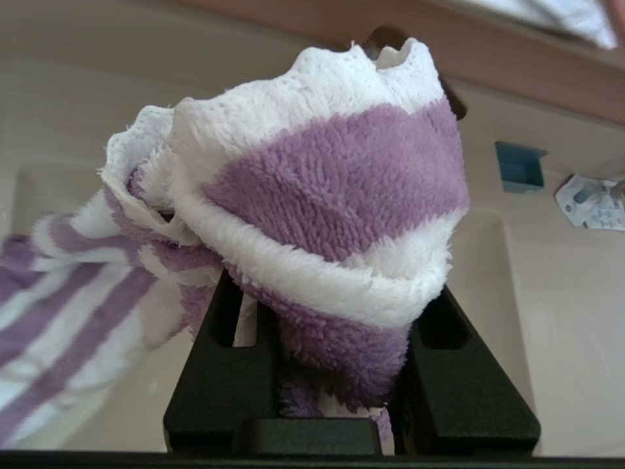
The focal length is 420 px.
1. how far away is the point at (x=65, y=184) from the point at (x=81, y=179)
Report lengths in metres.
0.017 metres
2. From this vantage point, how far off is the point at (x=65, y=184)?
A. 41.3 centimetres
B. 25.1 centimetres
A.
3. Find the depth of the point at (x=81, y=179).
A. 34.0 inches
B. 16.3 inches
B.
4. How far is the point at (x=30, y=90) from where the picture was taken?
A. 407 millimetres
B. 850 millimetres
A.
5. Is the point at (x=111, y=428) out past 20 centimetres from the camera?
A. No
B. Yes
B.
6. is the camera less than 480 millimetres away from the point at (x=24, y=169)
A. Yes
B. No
A.
